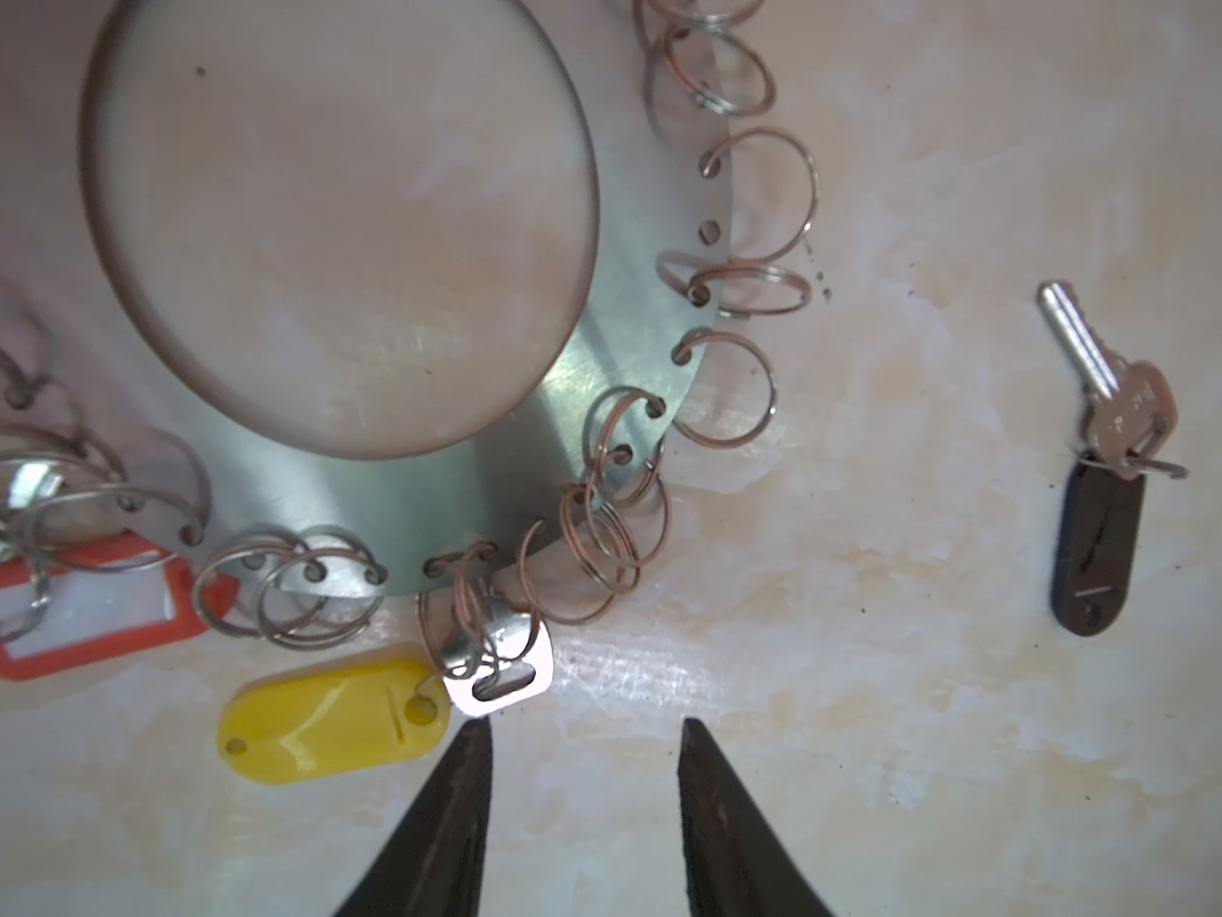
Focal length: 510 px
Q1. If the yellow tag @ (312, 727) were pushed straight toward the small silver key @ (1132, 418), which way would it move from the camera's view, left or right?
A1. right

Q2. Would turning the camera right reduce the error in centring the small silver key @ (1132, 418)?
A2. yes

